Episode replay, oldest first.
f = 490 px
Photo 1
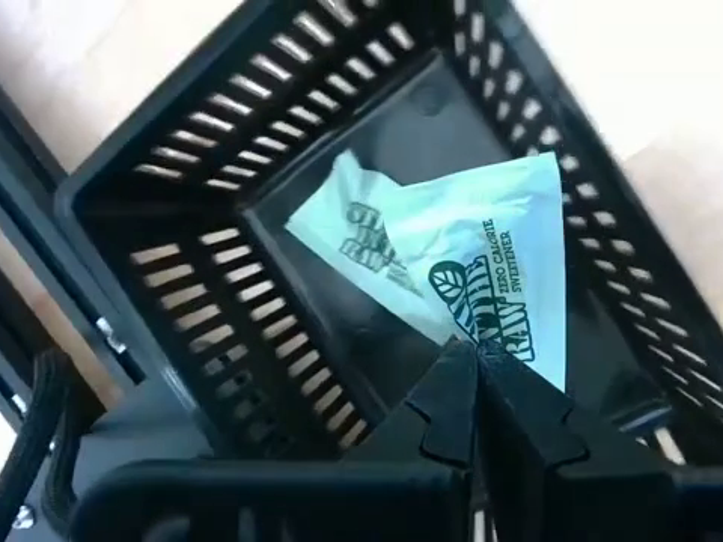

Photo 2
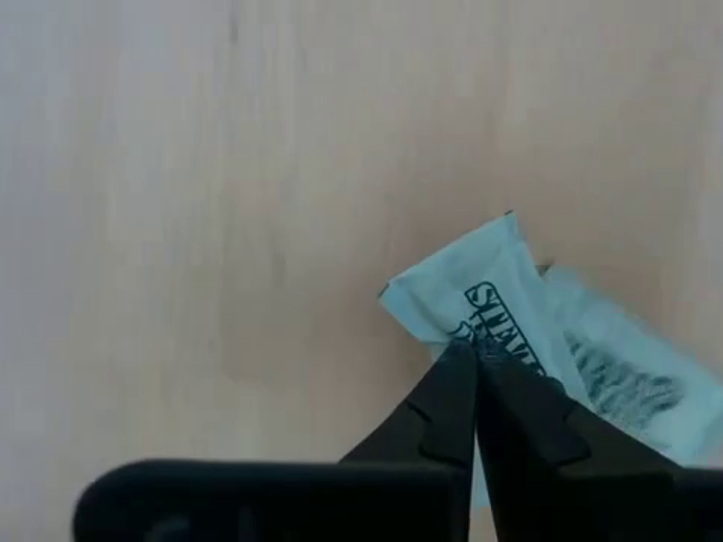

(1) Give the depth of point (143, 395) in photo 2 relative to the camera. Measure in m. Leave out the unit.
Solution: 0.134
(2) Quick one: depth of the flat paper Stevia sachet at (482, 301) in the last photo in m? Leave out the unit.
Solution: 0.111
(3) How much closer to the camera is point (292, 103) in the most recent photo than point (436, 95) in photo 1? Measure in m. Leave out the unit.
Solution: 0.022
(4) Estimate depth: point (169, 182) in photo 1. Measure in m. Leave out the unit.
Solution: 0.140
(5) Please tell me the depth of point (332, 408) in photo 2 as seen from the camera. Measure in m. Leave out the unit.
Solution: 0.127
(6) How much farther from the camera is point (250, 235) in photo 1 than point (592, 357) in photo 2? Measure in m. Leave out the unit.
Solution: 0.053
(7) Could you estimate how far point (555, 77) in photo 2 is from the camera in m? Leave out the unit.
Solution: 0.112
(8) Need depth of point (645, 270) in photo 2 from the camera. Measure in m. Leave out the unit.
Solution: 0.113
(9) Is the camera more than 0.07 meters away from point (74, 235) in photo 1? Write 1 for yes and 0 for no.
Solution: 1
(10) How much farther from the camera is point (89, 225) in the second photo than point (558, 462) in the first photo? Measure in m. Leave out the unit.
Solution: 0.076
